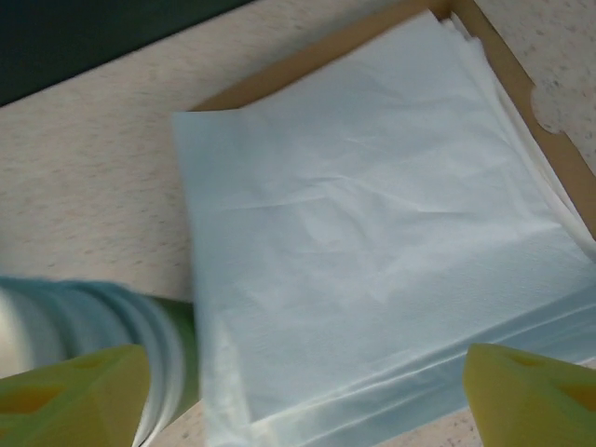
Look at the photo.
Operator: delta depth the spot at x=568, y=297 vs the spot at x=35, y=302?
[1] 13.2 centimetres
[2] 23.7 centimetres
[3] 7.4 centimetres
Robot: 3
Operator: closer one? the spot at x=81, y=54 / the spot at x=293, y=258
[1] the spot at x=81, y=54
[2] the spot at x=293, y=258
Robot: 2
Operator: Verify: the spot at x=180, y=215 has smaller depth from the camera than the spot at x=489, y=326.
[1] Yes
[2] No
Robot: 2
